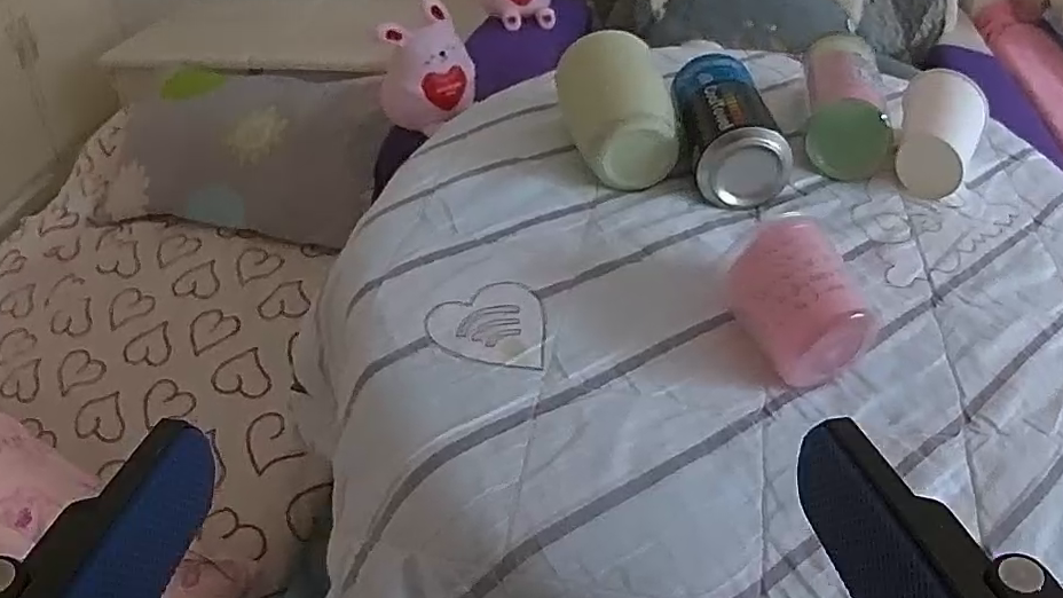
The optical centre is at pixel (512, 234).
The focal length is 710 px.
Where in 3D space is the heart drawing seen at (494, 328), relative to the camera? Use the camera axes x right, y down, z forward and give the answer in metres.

-0.003, 0.056, 0.370

